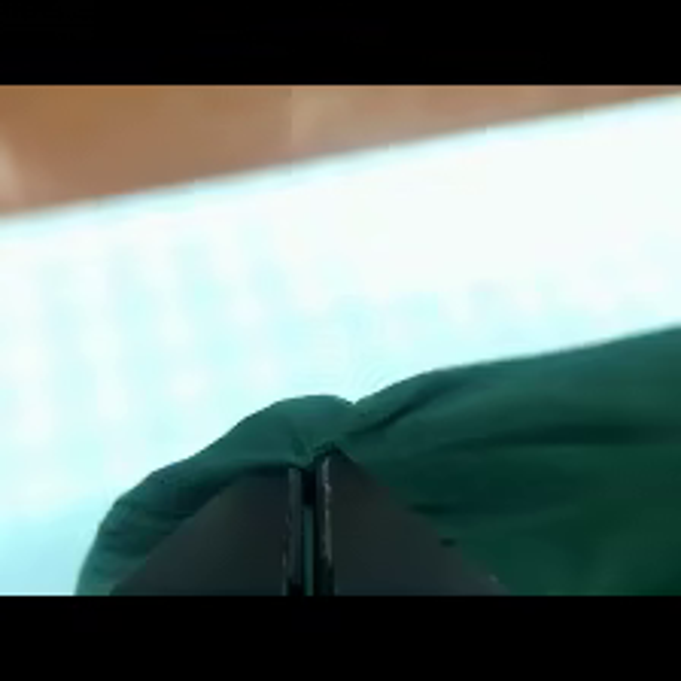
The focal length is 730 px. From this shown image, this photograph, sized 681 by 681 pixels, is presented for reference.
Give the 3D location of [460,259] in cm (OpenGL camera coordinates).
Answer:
(16.4, 10.5, -83.5)

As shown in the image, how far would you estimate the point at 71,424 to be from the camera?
2.321 feet

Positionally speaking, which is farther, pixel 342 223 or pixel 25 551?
pixel 342 223

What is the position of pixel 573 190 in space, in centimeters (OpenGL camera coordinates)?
(31.2, 19.8, -89.0)

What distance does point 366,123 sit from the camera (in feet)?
3.036

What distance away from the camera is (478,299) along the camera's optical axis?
81.0 centimetres

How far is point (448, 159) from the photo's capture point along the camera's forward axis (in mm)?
904

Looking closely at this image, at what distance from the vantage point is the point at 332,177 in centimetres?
88.0

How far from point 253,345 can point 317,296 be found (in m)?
0.093

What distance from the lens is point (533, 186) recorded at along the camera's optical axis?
890 mm

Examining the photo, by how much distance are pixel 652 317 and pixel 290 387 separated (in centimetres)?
41.1

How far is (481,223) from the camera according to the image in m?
0.861

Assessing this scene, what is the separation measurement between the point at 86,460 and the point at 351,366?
276 millimetres

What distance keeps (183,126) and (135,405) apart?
1.243ft

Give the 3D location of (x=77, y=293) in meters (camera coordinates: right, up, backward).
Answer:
(-0.256, 0.063, -0.781)

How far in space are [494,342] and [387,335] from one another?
0.115 metres

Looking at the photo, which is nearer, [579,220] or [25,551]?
[25,551]

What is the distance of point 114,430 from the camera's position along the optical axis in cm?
70.6

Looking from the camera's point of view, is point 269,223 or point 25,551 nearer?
point 25,551

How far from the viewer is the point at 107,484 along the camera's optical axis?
2.227 ft

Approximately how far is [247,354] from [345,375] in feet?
0.338
